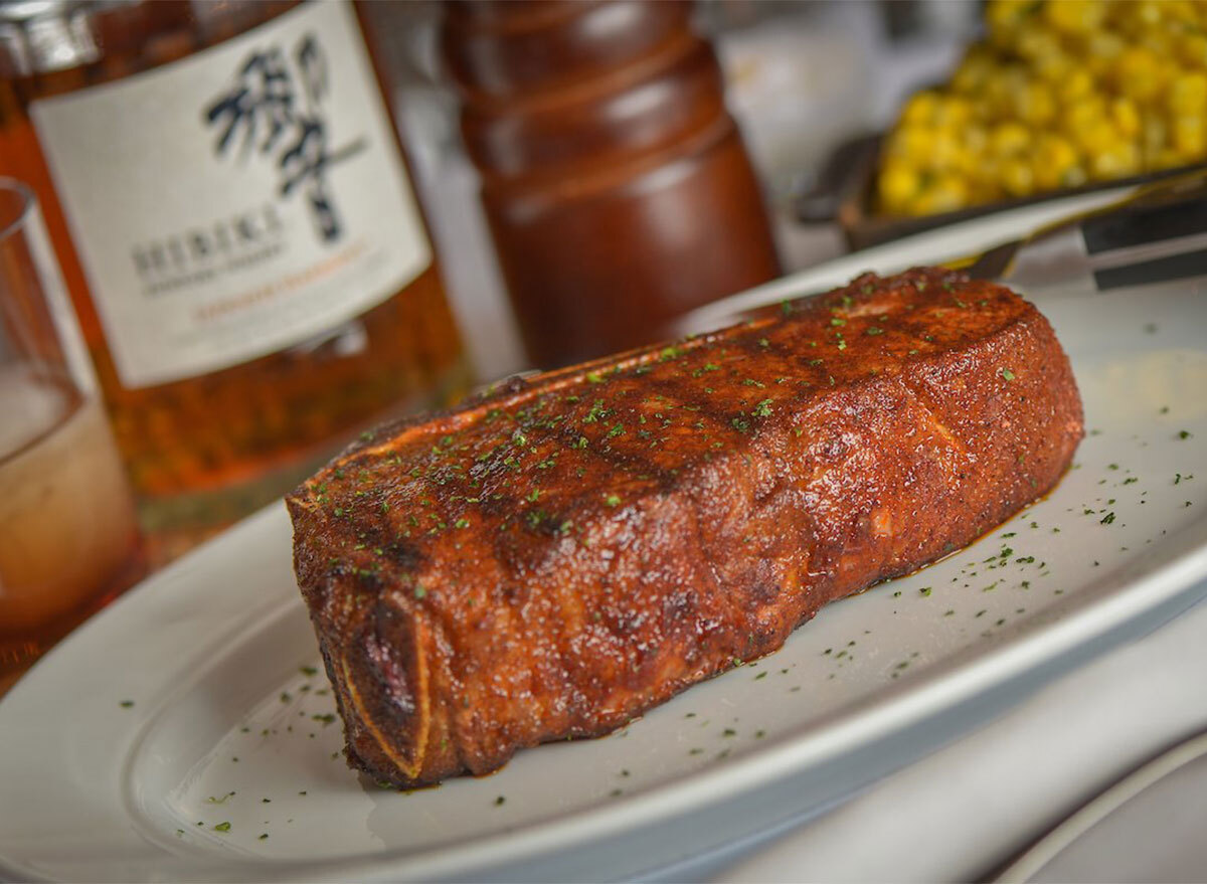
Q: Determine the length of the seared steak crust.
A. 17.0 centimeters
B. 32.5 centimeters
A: A.
